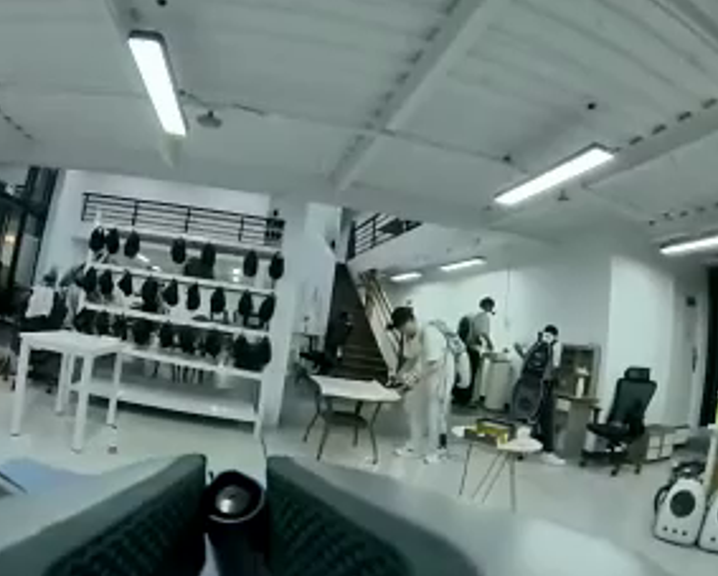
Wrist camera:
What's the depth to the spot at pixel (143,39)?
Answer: 151.2 centimeters
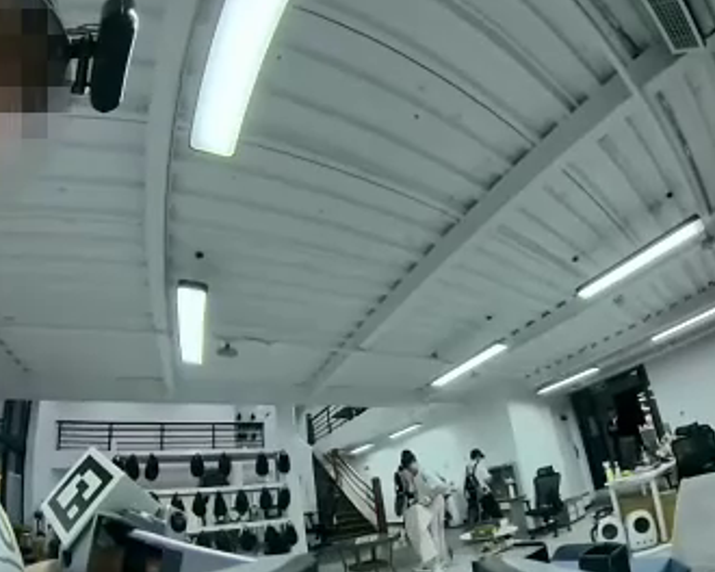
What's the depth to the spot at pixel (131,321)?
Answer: 270.7 centimeters
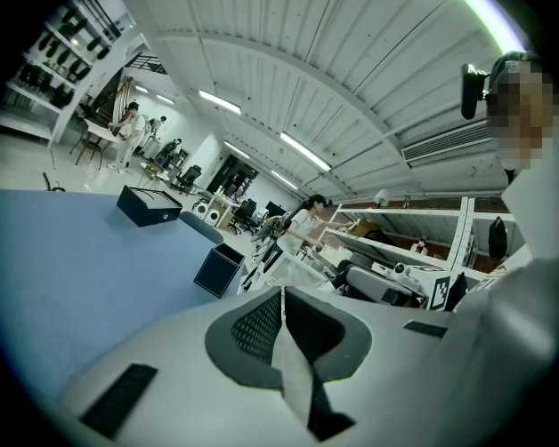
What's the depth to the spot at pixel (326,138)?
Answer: 225.9 centimeters
